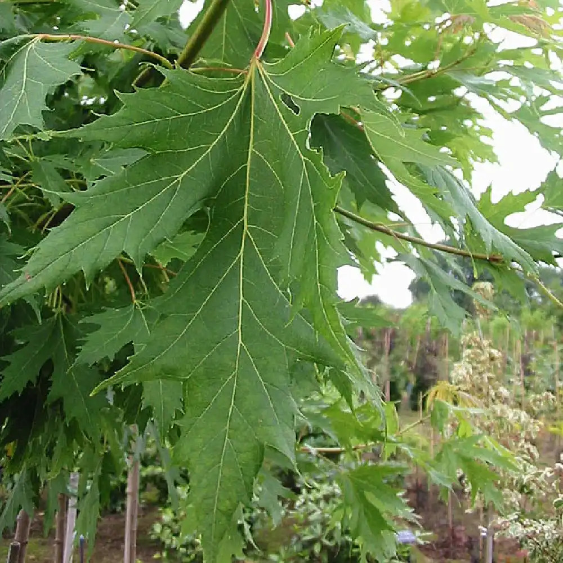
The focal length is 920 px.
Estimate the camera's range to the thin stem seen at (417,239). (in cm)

About 58.5 cm from the camera.

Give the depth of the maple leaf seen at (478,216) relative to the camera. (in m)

0.512 m.

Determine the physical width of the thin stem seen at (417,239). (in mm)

I'd estimate 4 mm.

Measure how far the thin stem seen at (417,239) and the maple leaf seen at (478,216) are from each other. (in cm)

Roughly 7.7 cm.

